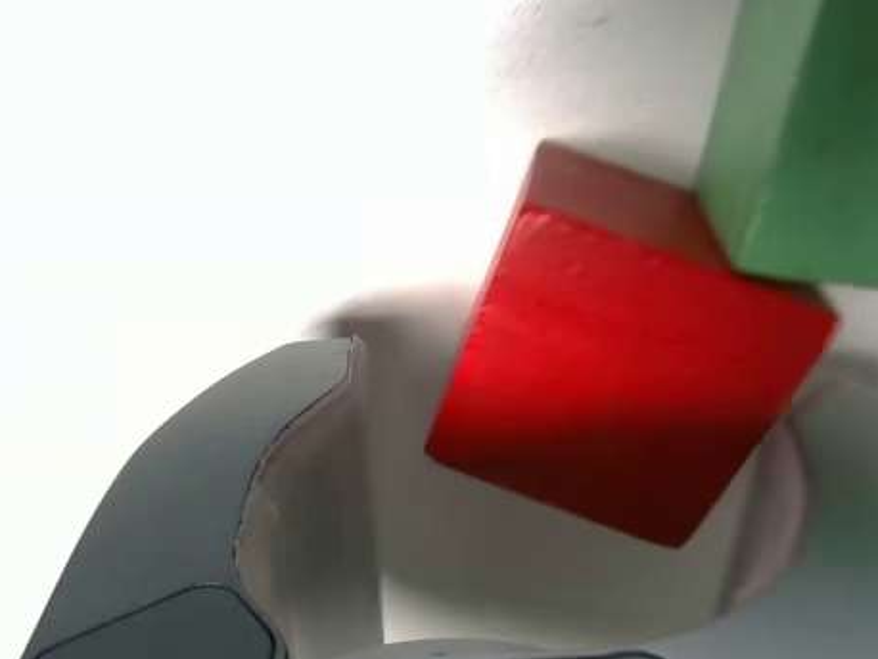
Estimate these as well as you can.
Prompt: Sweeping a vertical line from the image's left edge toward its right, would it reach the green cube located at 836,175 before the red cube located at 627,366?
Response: no

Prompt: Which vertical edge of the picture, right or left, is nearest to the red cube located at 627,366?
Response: right

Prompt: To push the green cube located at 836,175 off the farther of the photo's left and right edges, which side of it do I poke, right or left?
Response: right

